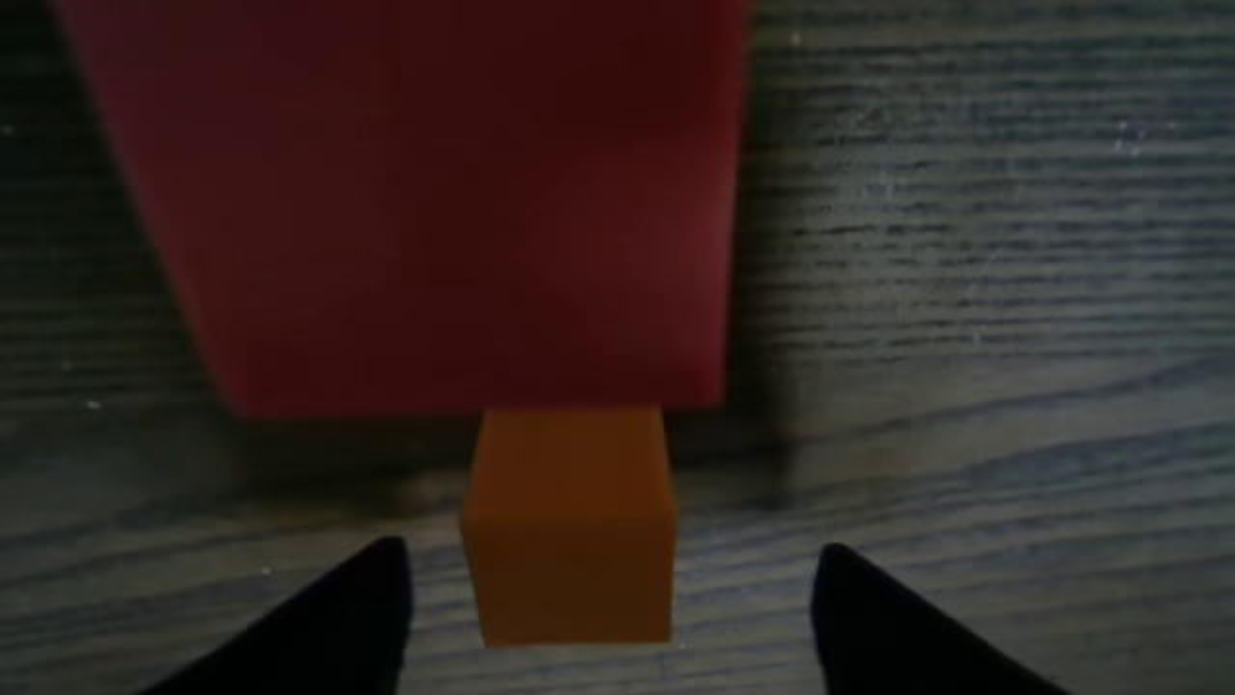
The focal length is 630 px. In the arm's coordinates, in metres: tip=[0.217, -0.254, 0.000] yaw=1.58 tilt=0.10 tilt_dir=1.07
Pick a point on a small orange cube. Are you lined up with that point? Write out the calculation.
Small orange cube: pixel (570, 506)
Spot straight below the gripper: (603, 515)
Offset right in the picture ≈ -0.004 m
Offset up in the picture ≈ 0.028 m
Picture right, in the arm's axes = (cos(yaw), sin(yaw)) = (cos(1.58), sin(1.58)) = (-0.009, 1.000)
Picture up, in the arm's axes = (-sin(yaw), cos(yaw)) = (-1.000, -0.009)
Move = offset right × picture right + offset up × picture up = -0.004 × (-0.009, 1.000) + 0.028 × (-1.000, -0.009) = (-0.028, -0.004) m
Goal = tip + move = (0.217, -0.254) + (-0.028, -0.004) = (0.189, -0.258) m
Distance to move = √((-0.028)² + (-0.004)²) = 0.028 m
Lined up (within 0.02 m)? 0.028 ≥ 0.02, so no
